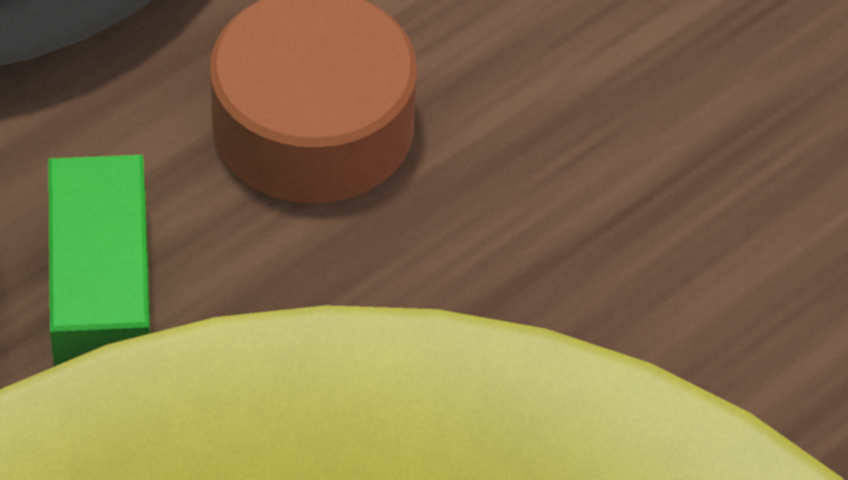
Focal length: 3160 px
the block located at (97, 253) how wide

20 mm

How far off is the cylinder located at (313, 97) from whoever took this picture?

675 mm

